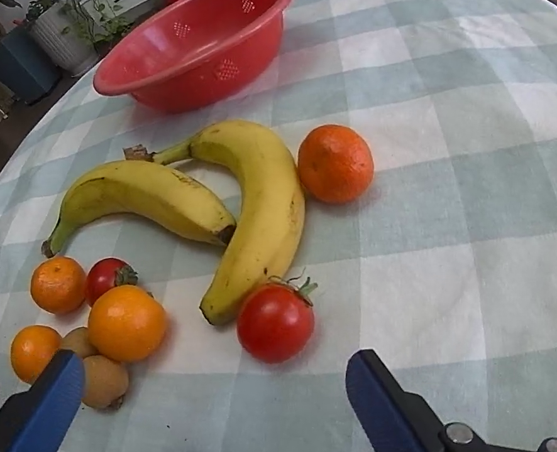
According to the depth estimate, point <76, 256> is 0.251 metres from the camera.
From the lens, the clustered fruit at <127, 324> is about 0.161 metres away.
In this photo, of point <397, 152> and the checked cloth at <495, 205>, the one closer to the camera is the checked cloth at <495, 205>.
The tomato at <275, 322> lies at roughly 0.142 metres from the camera.
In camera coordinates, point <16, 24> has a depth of 1.778 metres.
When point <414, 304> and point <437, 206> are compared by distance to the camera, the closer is point <414, 304>.
